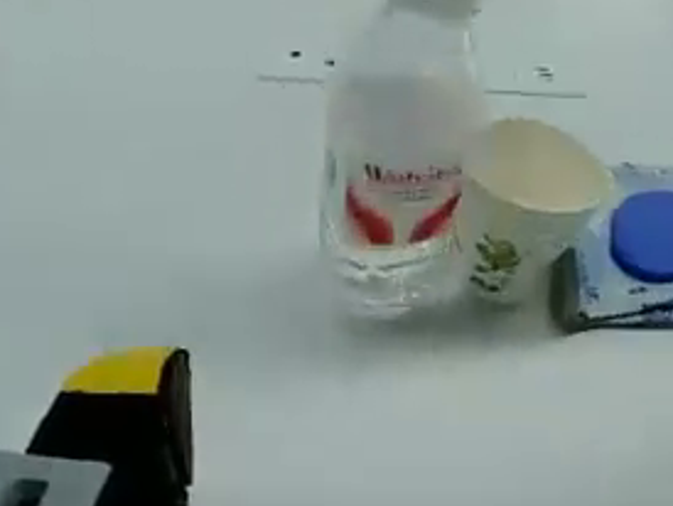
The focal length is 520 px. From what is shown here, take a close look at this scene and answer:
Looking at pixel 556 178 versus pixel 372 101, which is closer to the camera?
pixel 372 101

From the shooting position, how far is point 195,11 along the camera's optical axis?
1.473 feet

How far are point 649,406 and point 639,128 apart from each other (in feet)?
0.891

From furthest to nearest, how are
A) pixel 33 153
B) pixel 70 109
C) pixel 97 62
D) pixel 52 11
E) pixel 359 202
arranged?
pixel 52 11 → pixel 97 62 → pixel 70 109 → pixel 33 153 → pixel 359 202

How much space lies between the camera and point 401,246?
20.6 cm

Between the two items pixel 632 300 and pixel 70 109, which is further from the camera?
pixel 70 109

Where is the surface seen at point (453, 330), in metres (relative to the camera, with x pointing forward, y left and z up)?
(0.255, -0.057, -0.040)

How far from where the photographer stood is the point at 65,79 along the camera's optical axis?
0.362m

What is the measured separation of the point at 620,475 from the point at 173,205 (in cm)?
27.2

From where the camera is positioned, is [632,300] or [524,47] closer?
[632,300]

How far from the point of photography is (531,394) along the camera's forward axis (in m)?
0.232

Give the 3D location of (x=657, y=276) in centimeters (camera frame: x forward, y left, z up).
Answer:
(26.7, -18.6, -2.2)

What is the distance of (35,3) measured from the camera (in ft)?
1.456

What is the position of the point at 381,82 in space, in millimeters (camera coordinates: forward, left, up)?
(159, -14, 54)

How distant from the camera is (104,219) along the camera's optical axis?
282 millimetres

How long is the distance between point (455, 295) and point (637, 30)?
0.514 m

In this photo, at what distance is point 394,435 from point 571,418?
84mm

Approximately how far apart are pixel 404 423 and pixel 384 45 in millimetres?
159

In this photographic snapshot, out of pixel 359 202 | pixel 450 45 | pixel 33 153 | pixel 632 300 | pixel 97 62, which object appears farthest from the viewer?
pixel 97 62

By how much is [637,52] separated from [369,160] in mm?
494

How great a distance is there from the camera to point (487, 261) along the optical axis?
9.32 inches

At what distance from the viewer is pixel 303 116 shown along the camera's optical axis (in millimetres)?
357

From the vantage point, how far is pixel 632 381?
0.766 feet
